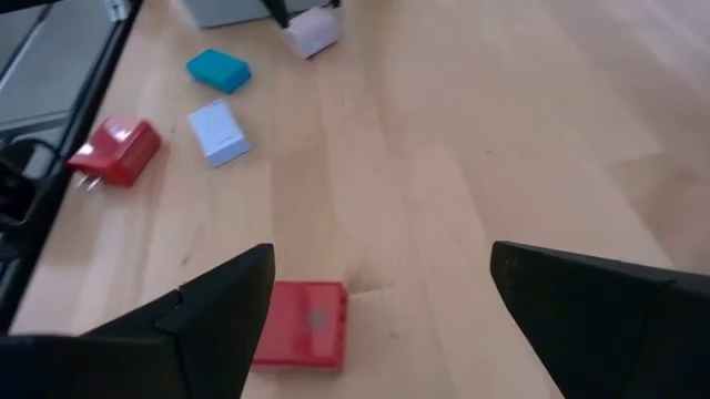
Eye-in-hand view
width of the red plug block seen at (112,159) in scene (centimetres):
6.1
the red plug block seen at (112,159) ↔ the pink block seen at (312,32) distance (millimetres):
213
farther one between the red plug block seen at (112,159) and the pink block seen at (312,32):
pink block
